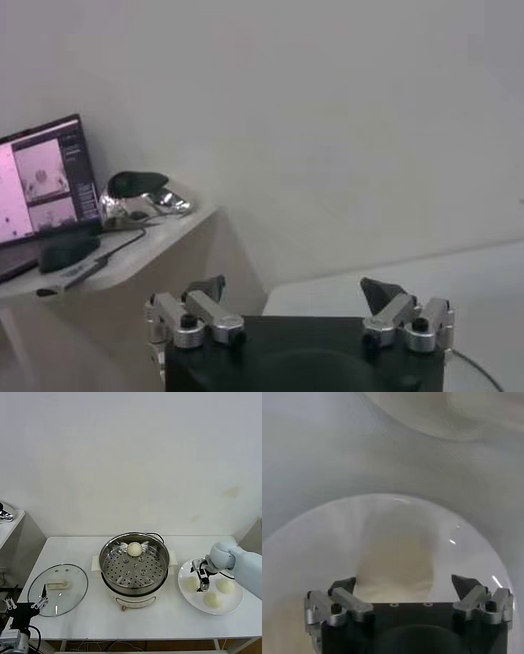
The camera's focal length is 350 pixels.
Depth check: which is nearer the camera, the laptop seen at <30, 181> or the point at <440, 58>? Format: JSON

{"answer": "point at <440, 58>"}

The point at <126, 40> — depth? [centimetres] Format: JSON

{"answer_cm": 72.0}

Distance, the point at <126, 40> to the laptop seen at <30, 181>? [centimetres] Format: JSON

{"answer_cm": 37.9}

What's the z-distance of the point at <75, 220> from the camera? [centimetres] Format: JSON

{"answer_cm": 77.5}

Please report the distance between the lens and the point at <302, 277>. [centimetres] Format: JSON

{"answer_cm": 74.6}

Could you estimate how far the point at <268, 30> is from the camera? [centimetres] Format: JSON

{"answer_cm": 65.5}

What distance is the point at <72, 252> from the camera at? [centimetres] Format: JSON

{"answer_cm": 54.2}

